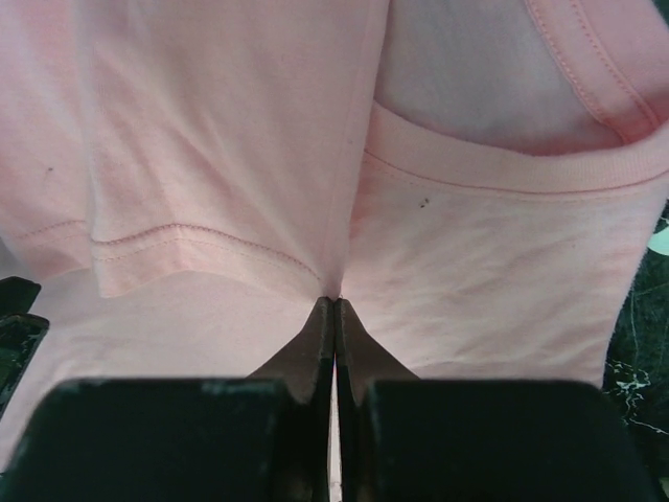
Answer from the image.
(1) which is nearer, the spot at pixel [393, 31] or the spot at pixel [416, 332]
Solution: The spot at pixel [393, 31] is the nearer one.
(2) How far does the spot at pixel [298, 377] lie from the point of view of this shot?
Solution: Its depth is about 80 mm.
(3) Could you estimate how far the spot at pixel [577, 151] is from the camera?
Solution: Its depth is about 128 mm.
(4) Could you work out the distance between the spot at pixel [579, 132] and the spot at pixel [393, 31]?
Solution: It comes to 65 mm.
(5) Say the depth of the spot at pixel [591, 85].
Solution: I'd say 117 mm.
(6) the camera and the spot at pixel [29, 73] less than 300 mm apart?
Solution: Yes
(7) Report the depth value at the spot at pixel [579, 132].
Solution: Around 125 mm.
